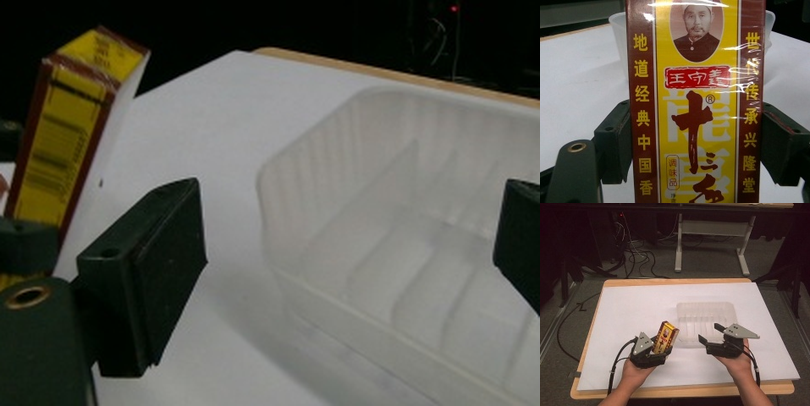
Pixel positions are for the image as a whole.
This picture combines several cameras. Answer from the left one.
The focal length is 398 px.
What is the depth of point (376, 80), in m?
0.49
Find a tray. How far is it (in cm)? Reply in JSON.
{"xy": [476, 178], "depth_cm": 25.6}
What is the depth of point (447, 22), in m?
1.82
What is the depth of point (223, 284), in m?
0.27
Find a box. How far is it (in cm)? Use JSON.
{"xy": [66, 132], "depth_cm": 13.8}
